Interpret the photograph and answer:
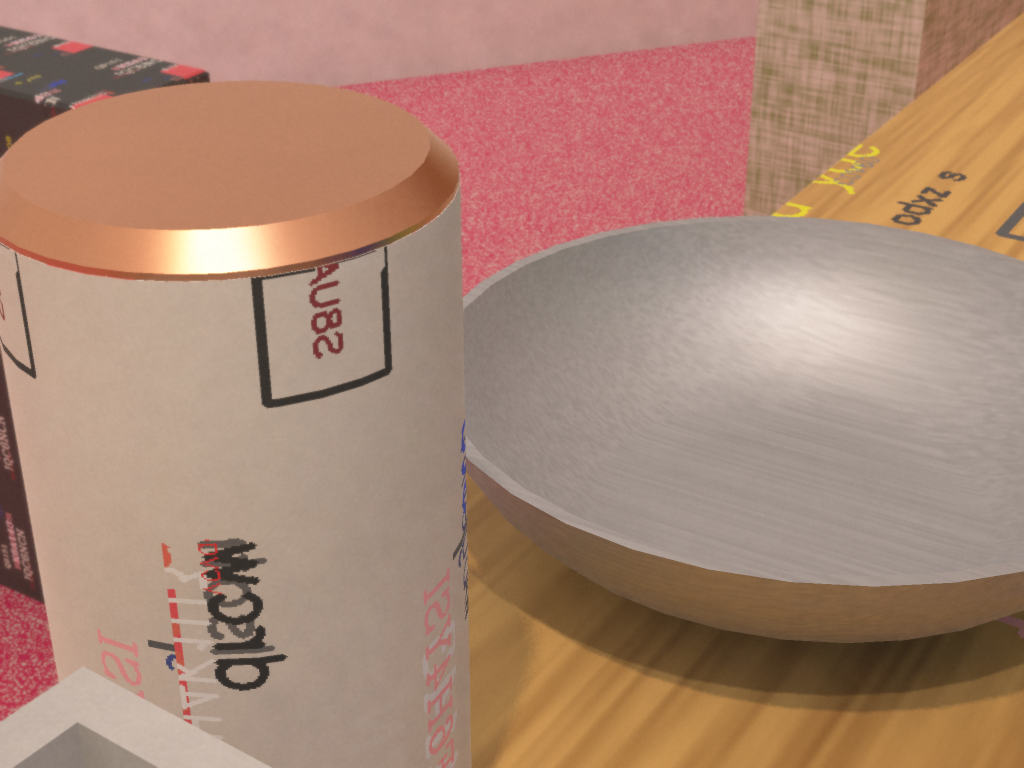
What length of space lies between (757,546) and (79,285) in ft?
0.610

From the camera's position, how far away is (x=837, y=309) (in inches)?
16.02

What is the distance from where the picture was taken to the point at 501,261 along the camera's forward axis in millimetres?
2512

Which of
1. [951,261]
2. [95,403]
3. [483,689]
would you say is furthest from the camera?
[951,261]

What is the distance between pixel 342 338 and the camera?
0.680ft

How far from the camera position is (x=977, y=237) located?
0.499 meters

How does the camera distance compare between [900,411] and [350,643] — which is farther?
[900,411]

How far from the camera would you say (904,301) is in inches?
15.83

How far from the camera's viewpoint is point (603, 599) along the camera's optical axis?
13.23 inches

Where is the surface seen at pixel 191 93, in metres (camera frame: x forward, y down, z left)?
(0.244, -0.044, 0.048)

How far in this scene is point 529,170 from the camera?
285.1 cm

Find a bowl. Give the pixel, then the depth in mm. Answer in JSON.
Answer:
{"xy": [761, 422], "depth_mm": 392}

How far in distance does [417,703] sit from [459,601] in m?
0.017

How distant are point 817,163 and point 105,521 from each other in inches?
73.31

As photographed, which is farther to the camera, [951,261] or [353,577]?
[951,261]

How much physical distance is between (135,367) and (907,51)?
1.797 metres

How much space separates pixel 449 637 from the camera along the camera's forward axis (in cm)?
24.8

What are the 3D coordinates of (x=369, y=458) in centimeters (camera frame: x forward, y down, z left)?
(21.8, 1.0, 1.9)
